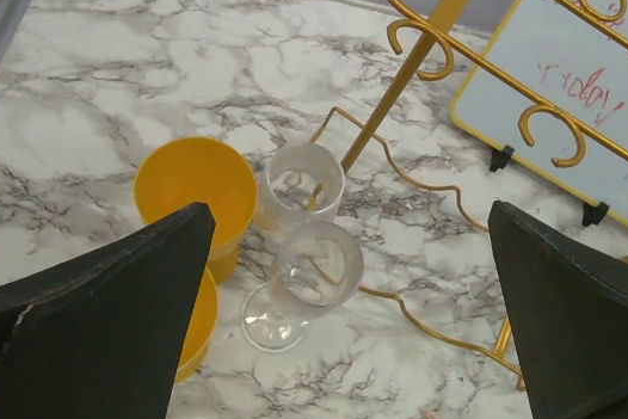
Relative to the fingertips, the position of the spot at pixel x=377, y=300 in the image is lower.
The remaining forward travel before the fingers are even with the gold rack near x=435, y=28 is 11 cm.
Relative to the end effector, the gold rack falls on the right.
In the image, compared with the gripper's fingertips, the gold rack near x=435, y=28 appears higher.
